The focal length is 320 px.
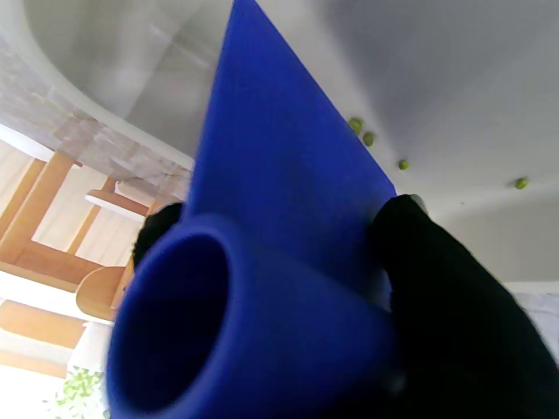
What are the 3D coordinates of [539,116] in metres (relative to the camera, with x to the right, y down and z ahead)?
(0.092, -0.033, 0.104)

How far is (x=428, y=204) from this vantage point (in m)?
0.178

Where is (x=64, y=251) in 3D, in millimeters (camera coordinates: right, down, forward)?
(-192, 38, 302)

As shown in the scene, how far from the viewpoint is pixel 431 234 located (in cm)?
7.1

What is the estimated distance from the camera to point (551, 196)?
0.136 meters

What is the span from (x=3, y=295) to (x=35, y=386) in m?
0.075

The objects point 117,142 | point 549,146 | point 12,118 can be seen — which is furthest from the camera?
point 12,118

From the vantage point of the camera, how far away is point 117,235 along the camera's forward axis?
331mm

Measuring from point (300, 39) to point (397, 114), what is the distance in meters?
0.048

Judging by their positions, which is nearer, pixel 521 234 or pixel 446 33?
pixel 446 33

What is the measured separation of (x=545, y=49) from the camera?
8.5 cm

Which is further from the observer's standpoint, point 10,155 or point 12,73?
point 10,155

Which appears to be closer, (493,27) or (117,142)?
(493,27)

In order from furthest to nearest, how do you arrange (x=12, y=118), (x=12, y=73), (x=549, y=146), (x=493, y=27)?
1. (x=12, y=118)
2. (x=12, y=73)
3. (x=549, y=146)
4. (x=493, y=27)

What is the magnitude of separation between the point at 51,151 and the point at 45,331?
0.161 m

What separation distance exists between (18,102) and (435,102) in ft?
0.919

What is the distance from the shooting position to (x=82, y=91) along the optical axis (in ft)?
0.397

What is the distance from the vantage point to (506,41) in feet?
0.286

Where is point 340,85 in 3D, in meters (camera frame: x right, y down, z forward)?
(0.024, -0.049, 0.123)

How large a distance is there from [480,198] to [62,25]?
0.614 ft

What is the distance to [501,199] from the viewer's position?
15.2cm

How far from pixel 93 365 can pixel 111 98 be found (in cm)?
23.7

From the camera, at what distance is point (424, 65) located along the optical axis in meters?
0.104
